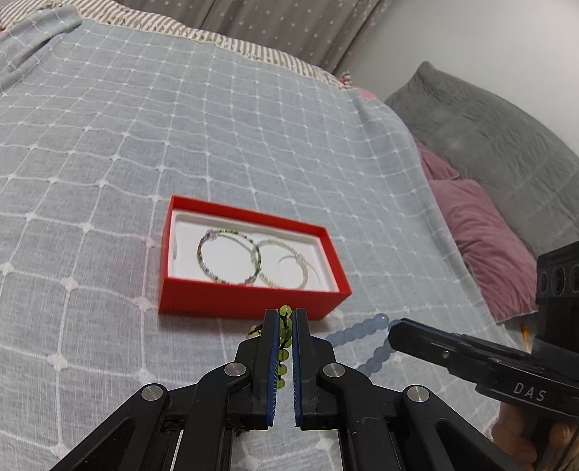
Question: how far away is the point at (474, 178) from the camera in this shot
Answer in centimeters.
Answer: approx. 94.8 cm

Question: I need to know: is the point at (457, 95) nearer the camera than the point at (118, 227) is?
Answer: no

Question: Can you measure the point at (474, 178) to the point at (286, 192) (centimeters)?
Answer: approx. 98.2 cm

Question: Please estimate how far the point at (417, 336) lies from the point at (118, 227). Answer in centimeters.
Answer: approx. 28.5 cm

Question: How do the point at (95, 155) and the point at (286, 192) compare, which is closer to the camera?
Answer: the point at (95, 155)

